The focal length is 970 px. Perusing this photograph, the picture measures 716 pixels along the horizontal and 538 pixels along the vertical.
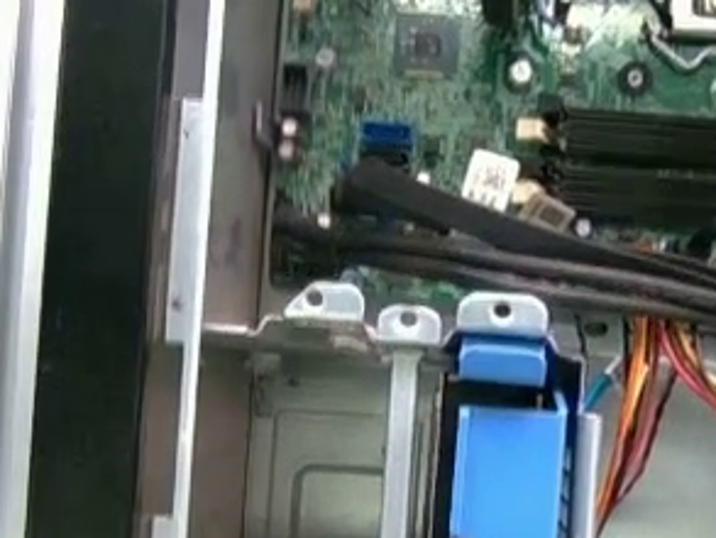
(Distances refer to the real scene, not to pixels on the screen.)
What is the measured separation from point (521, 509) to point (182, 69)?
4.02 inches

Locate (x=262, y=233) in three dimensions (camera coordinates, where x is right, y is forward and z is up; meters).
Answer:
(-0.031, 0.331, 0.011)

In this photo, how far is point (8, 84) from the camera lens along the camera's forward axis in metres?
0.373

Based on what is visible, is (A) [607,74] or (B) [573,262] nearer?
(B) [573,262]

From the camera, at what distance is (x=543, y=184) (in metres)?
0.317

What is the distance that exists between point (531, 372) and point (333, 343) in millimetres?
63

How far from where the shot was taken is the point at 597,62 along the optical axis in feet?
1.084

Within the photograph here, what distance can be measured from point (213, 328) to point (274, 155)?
0.154 metres

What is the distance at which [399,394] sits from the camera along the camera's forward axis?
188 mm

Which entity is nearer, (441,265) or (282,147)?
(441,265)

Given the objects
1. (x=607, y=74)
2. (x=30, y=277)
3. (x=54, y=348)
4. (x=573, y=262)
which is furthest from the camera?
(x=30, y=277)

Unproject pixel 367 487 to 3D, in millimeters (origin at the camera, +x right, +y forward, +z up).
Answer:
(3, 334, -76)

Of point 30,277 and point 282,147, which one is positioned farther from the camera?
point 30,277

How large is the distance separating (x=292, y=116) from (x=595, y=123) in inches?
3.97

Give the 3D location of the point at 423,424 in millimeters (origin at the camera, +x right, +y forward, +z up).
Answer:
(13, 191, -31)

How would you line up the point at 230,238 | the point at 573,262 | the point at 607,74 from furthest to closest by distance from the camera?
the point at 607,74 → the point at 230,238 → the point at 573,262

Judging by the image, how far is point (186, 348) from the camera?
7.11 inches

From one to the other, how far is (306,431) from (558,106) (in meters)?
0.139

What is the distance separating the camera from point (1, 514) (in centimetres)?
35.3

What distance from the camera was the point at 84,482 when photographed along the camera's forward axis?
0.172 m

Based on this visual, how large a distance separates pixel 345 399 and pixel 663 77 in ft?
0.509

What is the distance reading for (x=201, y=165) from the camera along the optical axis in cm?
18.4

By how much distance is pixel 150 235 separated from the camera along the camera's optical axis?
0.579 ft
